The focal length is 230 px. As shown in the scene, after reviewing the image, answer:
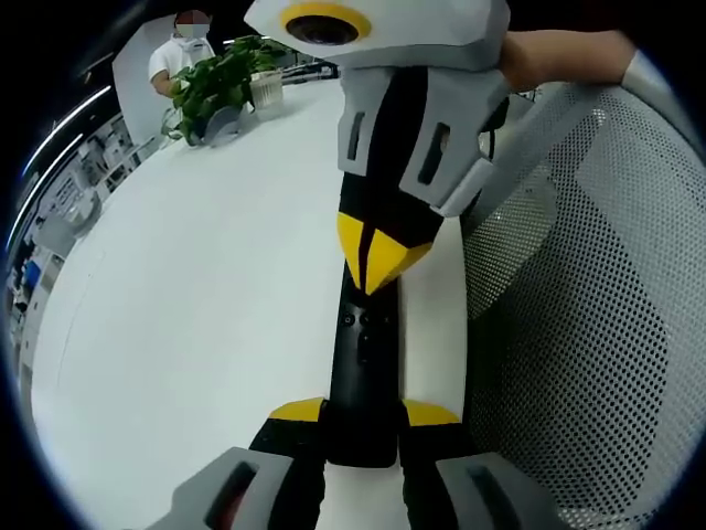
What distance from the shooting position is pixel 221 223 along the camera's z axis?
0.220m

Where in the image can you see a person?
(181,50)

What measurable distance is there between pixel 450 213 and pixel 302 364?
12.3 centimetres

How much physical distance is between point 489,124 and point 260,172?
0.305m

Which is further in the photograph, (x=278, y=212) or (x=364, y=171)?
(x=278, y=212)

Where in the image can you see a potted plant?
[210, 85]

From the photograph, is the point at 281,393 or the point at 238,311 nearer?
the point at 281,393

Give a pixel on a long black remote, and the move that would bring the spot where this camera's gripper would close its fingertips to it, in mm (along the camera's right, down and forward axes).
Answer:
(360, 358), offset (-1, -6, 8)

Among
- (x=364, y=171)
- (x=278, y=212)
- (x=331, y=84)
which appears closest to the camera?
(x=364, y=171)

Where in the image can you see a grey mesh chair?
(574, 319)

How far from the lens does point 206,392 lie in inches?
4.91

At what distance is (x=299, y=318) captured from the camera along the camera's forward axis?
6.24 inches

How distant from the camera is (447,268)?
178mm

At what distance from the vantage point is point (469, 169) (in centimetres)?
7.5

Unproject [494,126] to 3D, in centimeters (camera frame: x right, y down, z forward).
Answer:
(5.0, -6.1, 6.5)

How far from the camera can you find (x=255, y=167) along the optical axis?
0.951ft

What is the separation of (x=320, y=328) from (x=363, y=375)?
0.046 m

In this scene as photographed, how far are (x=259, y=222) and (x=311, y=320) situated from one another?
0.127 metres

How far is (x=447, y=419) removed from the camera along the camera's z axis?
0.266 ft

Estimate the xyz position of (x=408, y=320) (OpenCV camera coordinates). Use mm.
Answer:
(29, 26, 155)

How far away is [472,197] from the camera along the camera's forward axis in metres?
0.085

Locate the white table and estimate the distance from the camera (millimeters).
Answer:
(199, 276), 181 millimeters
